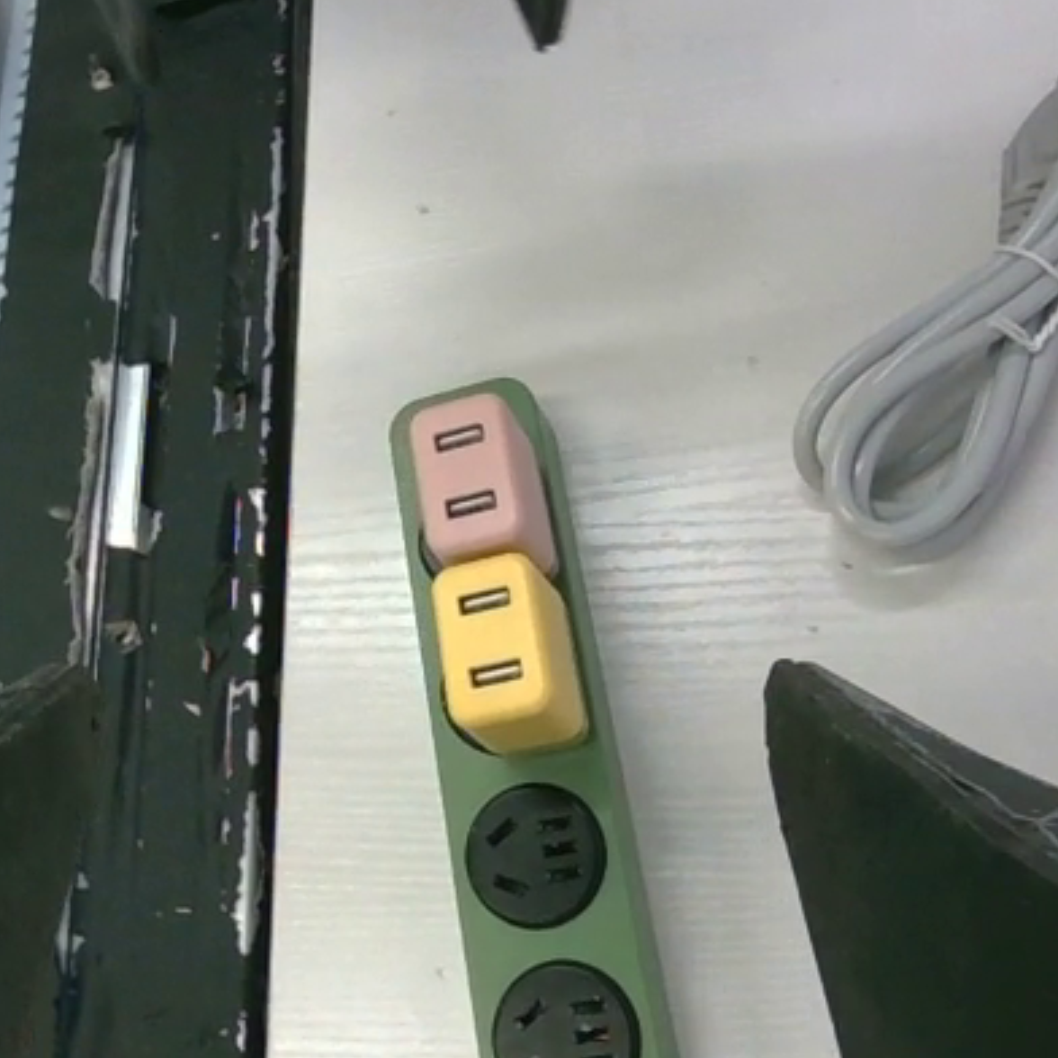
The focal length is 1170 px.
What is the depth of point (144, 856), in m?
0.363
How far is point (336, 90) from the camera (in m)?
0.435
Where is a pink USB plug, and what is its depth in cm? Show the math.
Position in the image: (470, 443)
Opposite edges: (461, 397), (492, 554)
Apparent span = sqrt((492 - 461)^2 + (554 - 397)^2) = 160 px
True span ≈ 4.1 cm
Depth = focal length * true span / apparent span = 1170 * 4.1 / 160 = 30.0 cm
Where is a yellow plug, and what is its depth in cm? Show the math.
Position in the image: (503, 619)
Opposite edges: (485, 559), (523, 750)
Apparent span = sqrt((523 - 485)^2 + (750 - 559)^2) = 195 px
True span ≈ 4.6 cm
Depth = focal length * true span / apparent span = 1170 * 4.6 / 195 = 27.6 cm
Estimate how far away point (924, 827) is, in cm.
10.0
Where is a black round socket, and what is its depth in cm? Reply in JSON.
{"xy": [565, 1035], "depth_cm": 28.4}
